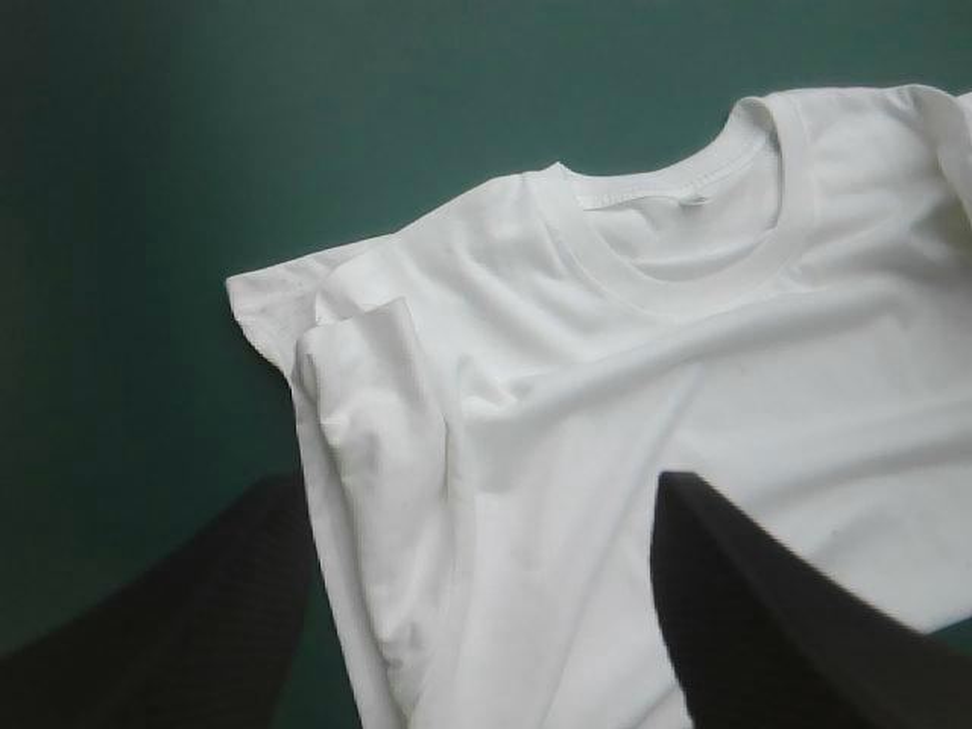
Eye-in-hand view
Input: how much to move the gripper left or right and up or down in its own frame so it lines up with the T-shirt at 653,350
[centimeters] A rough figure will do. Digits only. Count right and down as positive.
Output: 10, 8
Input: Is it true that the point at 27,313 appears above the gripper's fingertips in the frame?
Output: yes
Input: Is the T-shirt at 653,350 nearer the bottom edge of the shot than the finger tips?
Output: no
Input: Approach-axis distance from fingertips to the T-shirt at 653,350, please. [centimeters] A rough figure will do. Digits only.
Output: 27
